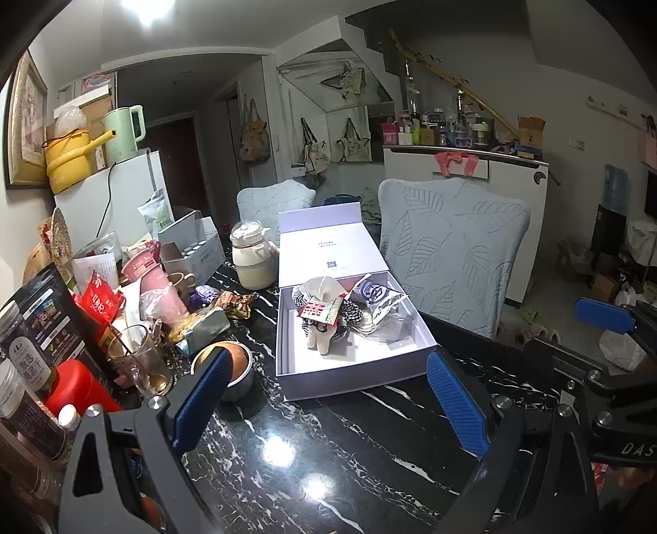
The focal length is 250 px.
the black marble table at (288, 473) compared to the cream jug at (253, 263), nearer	black marble table
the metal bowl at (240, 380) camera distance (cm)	30.9
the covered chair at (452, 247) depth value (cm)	61.9
